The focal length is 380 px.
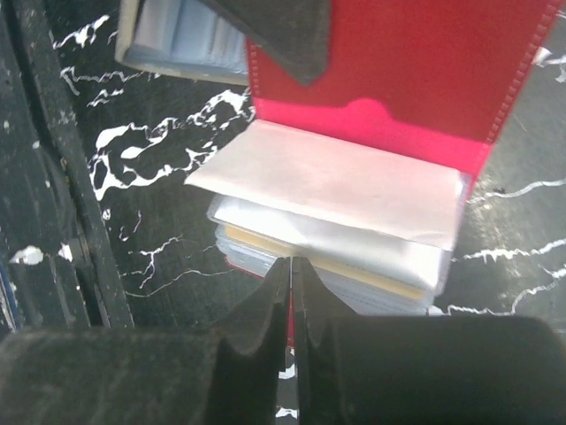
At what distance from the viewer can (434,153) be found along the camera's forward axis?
0.158m

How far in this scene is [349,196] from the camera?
0.129 m

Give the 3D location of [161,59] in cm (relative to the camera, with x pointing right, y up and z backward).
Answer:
(-5.8, 7.3, -18.5)

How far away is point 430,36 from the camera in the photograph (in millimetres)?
130

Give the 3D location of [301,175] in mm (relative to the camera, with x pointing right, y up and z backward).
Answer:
(7, 13, -138)

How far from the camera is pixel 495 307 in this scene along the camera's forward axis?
0.171 metres

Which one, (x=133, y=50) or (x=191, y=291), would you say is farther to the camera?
(x=191, y=291)

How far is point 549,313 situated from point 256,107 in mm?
160

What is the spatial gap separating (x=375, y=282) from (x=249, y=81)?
0.100m

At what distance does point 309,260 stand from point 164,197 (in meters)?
0.115

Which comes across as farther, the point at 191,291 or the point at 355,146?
the point at 191,291

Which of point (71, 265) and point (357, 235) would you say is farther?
point (71, 265)

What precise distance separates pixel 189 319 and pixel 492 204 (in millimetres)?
173

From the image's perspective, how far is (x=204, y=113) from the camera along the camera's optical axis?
0.213 meters

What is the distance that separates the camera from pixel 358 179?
0.455 feet

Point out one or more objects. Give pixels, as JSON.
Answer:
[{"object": "orange-gold credit card", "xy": [322, 260]}]

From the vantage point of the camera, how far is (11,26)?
259mm

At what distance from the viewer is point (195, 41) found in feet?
0.582
